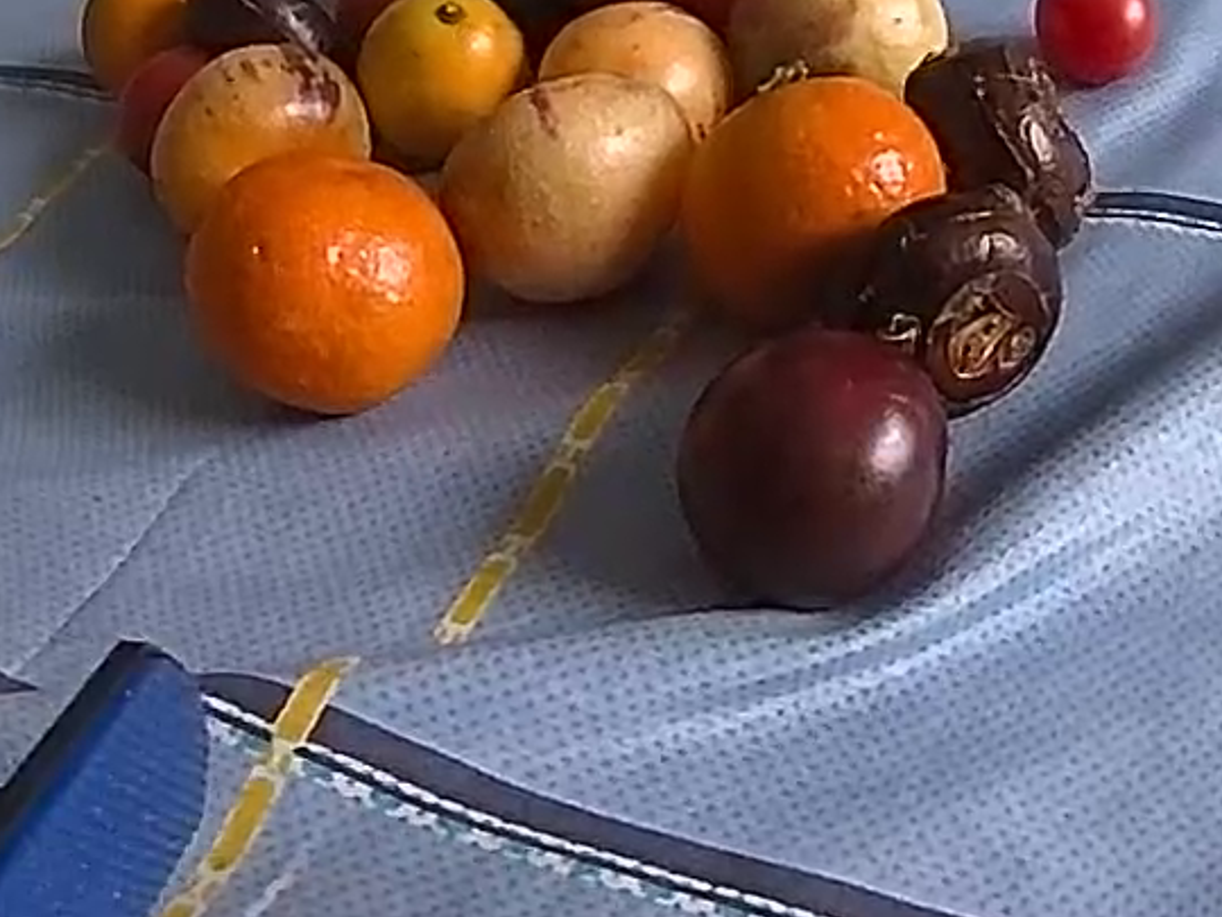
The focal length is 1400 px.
Q: If someone denied that the tomato at pixel 1094,10 is nearer the camera than the dark brown fruit at pixel 818,438, would they be wrong or right?
A: right
Q: Assuming identical actual sizes, which would cover fewer pixels: the dark brown fruit at pixel 818,438 or the tomato at pixel 1094,10?
A: the tomato
Q: Scanning the picture left to right like English text, which would you reach first, the tomato at pixel 1094,10 or the dark brown fruit at pixel 818,438?
A: the dark brown fruit
Q: Does hugging the left side of the frame give less or more clearance from the dark brown fruit at pixel 818,438 than hugging the right side?
A: more
